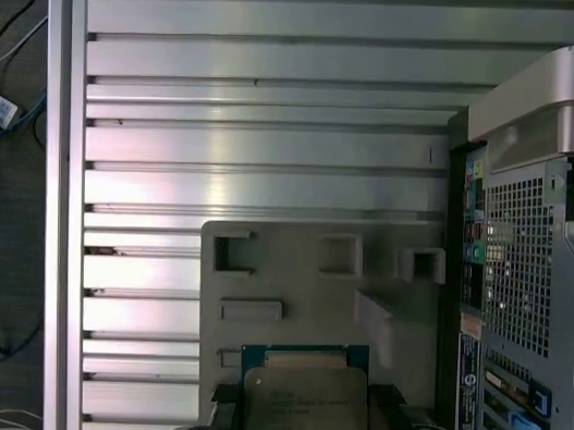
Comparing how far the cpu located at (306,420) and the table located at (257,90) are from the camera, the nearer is the cpu.
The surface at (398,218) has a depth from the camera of 403 mm.
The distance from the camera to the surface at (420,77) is 405 mm.
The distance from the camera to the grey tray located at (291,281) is 391 mm.
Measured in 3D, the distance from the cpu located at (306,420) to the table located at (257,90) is 322 mm.
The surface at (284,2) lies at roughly 406 mm from the camera.
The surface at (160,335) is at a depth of 395 mm.
